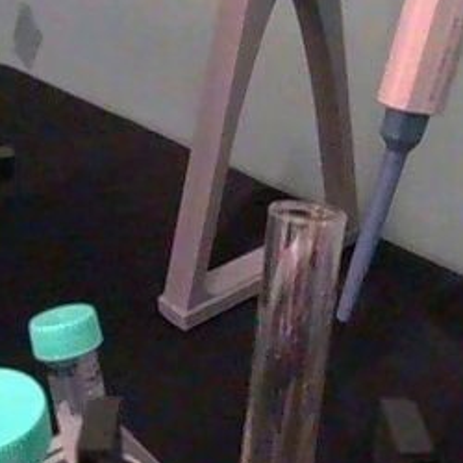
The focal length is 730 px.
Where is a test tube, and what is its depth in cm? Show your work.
Position in the image: (306, 234)
Edge pixels: (250, 384), (320, 392)
Apparent size = √((320 − 250)² + (392 − 384)²) = 70 px
True size ≈ 1.6 cm
Depth = focal length × true size / apparent size = 730 × 1.6 / 70 = 16.7 cm
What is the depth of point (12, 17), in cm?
84.7
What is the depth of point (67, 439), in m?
0.235
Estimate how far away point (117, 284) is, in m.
0.465
